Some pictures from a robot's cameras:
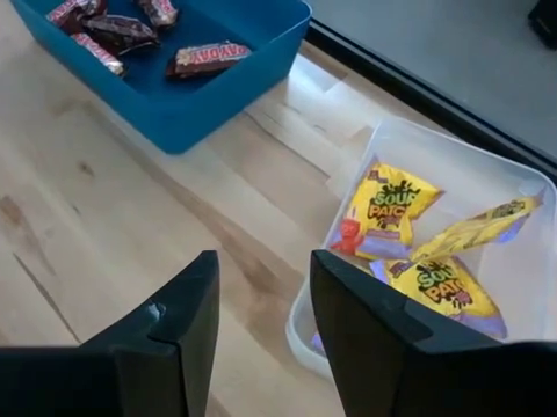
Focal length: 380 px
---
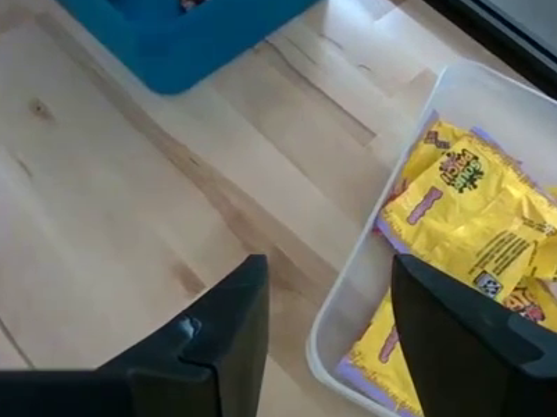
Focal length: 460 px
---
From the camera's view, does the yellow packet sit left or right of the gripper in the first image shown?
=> right
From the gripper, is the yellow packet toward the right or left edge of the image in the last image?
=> right
